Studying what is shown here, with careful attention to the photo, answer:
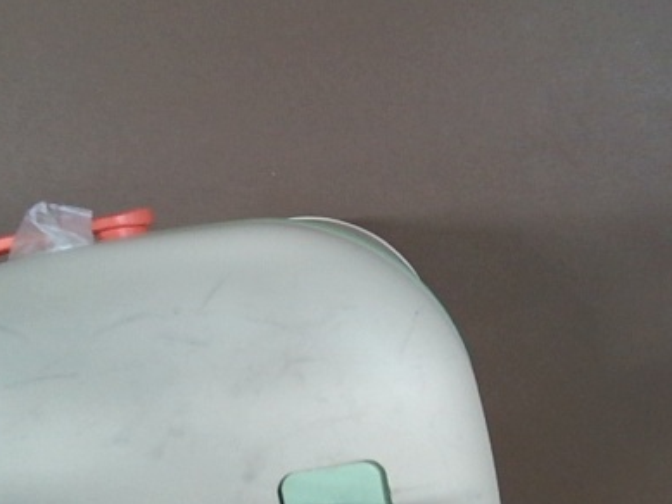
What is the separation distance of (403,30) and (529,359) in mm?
171

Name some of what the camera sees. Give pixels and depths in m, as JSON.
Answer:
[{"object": "pale green button", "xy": [365, 497], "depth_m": 0.148}]

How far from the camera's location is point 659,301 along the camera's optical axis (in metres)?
0.32

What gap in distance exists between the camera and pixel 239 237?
0.16 m

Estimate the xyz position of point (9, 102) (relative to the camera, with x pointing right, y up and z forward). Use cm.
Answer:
(-15.7, 7.2, 33.5)

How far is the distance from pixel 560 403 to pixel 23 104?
30.3 cm

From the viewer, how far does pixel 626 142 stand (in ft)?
1.03

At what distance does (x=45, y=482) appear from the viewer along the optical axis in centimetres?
15.1

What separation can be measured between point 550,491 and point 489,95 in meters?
0.20

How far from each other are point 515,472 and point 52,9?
12.65 inches

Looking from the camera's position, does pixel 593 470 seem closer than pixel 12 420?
No

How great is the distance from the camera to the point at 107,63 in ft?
1.08

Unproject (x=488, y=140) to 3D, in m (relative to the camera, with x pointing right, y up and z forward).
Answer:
(0.073, 0.053, 0.319)

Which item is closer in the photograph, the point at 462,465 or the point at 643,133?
the point at 462,465

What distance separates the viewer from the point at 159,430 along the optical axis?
5.83 inches

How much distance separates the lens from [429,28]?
317 mm

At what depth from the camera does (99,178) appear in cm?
33.5
